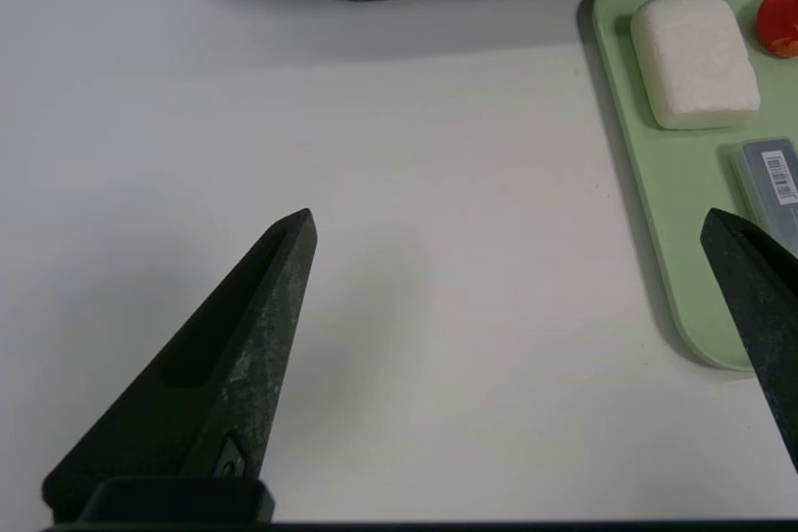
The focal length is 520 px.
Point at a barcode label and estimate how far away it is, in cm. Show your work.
Location: (776, 165)
Endpoints: (771, 151), (790, 204)
Size in the image = √((790 − 771)² + (204 − 151)²) = 56 px
True size ≈ 3.4 cm
Depth = focal length × true size ÷ size in the image = 520 × 3.4 ÷ 56 = 31.6 cm
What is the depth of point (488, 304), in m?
0.288
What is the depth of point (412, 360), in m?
0.276
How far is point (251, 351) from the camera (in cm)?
8.4
